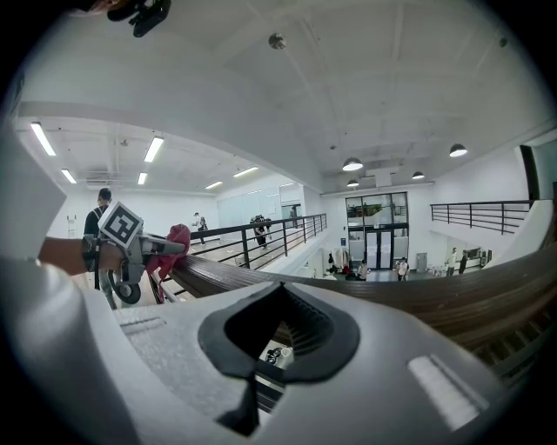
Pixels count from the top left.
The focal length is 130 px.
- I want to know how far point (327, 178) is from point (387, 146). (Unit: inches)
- 139.4 in
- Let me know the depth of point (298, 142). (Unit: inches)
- 147.0 in
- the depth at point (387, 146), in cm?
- 381.7 cm
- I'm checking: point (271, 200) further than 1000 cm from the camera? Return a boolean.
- false
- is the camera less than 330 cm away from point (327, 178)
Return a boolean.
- false
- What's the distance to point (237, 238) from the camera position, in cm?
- 641.6 cm
